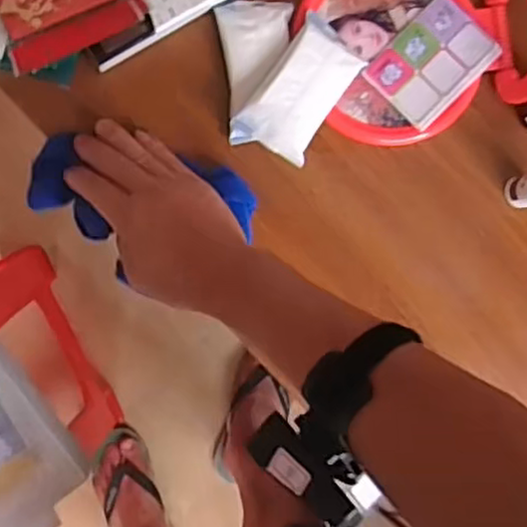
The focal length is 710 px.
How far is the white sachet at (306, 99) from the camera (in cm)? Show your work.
Edge pixels: (327, 23), (234, 145)
True span: about 11.7 cm
Apparent span = sqrt((327 - 234)^2 + (145 - 23)^2) = 153 px
Depth = focal length * true span / apparent span = 710 * 11.7 / 153 = 54.3 cm
